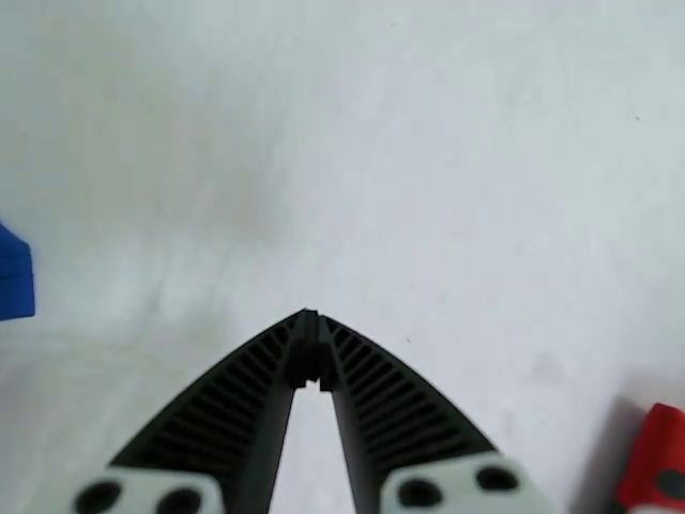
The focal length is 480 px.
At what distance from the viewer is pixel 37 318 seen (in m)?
0.148

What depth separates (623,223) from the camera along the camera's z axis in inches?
6.35

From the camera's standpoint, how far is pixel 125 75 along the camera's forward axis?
0.144 m

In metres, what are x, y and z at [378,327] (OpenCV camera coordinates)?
(0.012, 0.023, 0.157)

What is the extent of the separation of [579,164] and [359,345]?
3.94 inches

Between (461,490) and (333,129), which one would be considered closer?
(461,490)

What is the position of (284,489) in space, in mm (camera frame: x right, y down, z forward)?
(-19, 76, 159)

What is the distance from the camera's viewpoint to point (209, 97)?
14.7 cm

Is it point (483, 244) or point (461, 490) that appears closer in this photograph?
point (461, 490)

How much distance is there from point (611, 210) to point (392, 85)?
0.273 feet

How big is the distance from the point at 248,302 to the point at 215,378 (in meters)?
0.054

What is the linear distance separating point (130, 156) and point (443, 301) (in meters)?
0.108

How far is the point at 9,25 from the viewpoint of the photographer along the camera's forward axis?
14.0 centimetres

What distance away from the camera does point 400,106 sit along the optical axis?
15.2cm

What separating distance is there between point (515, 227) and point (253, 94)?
0.306 feet

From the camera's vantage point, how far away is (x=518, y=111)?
15.5 cm

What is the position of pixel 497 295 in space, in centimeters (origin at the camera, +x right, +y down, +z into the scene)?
(5.1, 1.3, 16.0)

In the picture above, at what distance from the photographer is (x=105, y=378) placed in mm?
151

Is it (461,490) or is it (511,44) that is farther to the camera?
(511,44)

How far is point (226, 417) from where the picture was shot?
0.298 ft

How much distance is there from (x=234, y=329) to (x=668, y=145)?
15.4cm
